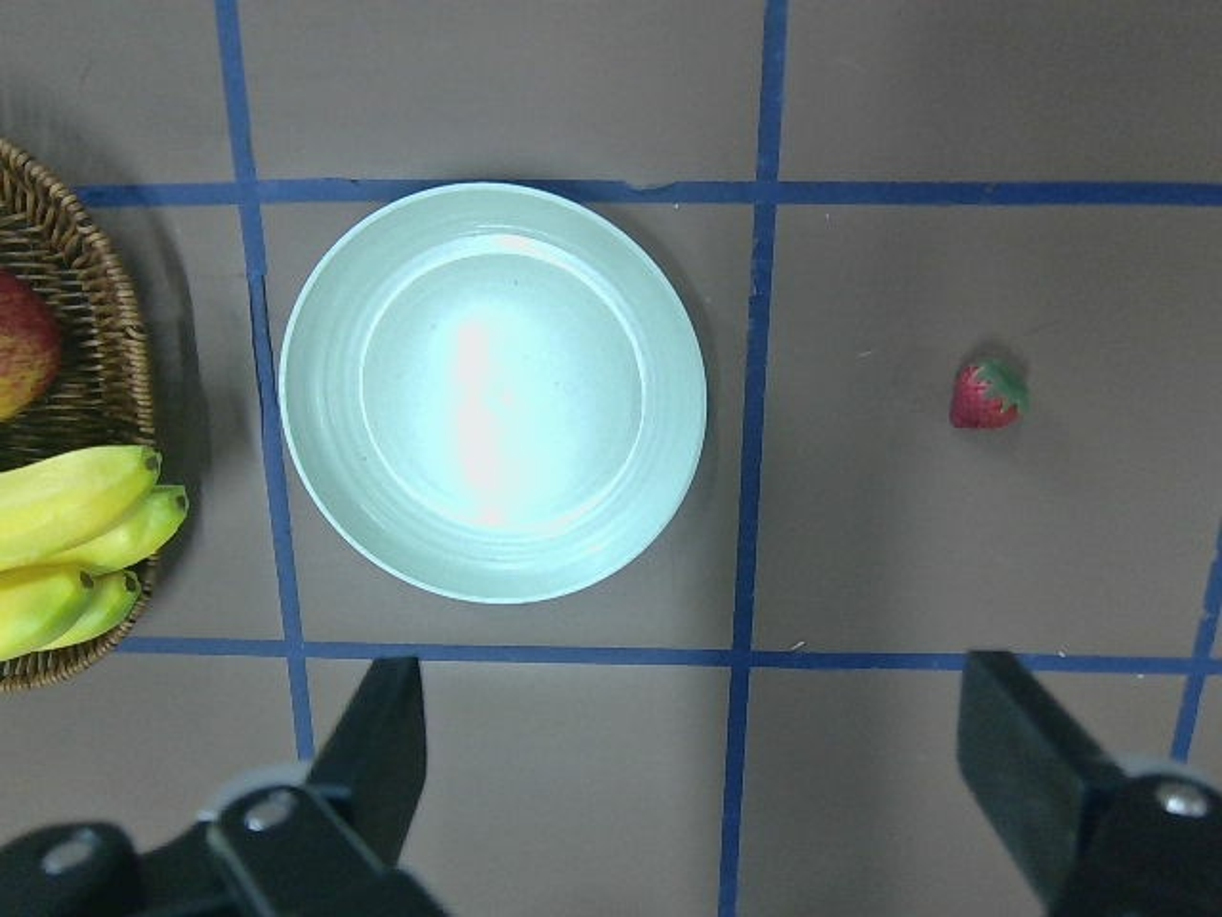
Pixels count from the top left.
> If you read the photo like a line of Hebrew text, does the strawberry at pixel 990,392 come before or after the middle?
Before.
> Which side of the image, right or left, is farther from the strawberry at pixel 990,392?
Left.
